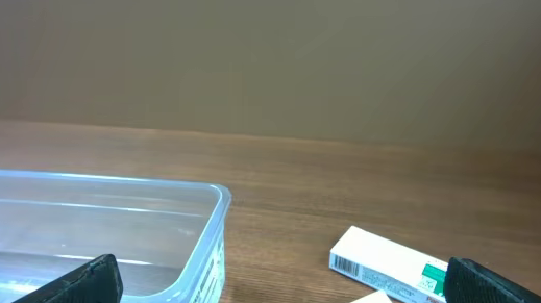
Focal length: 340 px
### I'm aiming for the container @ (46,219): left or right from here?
Left

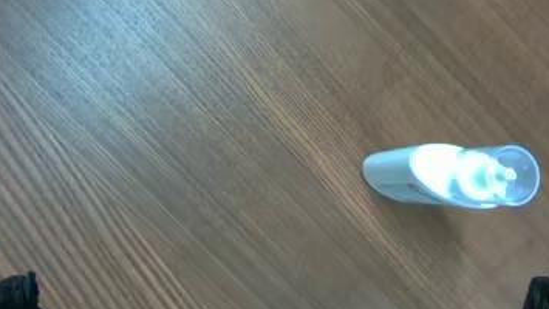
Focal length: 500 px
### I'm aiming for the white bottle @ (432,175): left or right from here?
Right

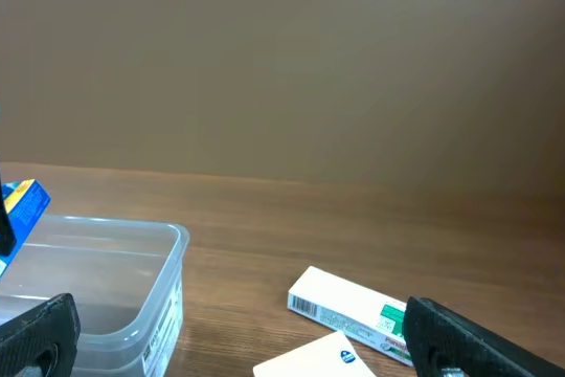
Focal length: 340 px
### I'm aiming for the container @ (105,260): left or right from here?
Left

